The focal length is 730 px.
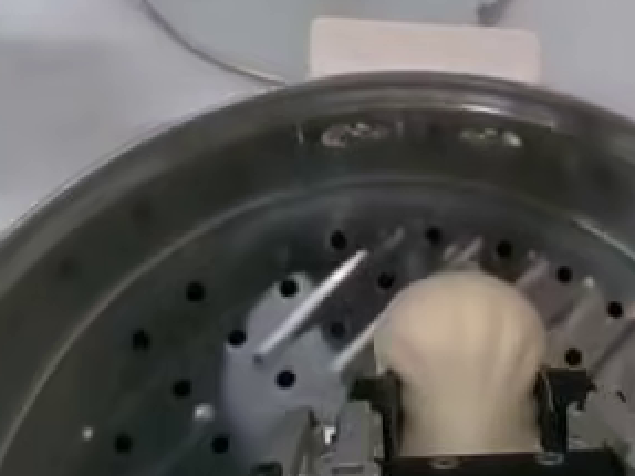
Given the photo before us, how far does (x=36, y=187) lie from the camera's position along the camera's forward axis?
1.445 ft

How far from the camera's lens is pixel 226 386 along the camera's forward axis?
0.262 meters

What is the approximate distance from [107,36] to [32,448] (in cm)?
28.4

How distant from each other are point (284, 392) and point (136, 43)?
28.2 centimetres

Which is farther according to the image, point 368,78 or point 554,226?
point 554,226

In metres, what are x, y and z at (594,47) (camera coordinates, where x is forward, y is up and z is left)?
(0.442, 0.121, -0.176)

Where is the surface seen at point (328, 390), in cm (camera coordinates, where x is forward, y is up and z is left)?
(26.3, -5.4, -0.5)

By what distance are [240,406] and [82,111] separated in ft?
0.843

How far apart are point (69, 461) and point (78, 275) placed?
0.223ft

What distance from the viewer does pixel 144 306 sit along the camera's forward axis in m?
0.263

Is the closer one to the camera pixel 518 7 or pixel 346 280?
pixel 346 280

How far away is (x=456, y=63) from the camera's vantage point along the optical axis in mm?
236

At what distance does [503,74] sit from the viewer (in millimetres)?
234

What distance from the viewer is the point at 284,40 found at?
44.4 cm

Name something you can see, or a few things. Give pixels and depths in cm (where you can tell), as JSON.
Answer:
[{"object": "perforated tray", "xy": [162, 441], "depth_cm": 25.8}, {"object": "bun", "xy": [461, 344]}]

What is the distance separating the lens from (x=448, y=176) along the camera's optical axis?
0.254m

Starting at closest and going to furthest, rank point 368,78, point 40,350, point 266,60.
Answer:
point 368,78 < point 40,350 < point 266,60

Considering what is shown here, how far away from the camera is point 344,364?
0.858 feet
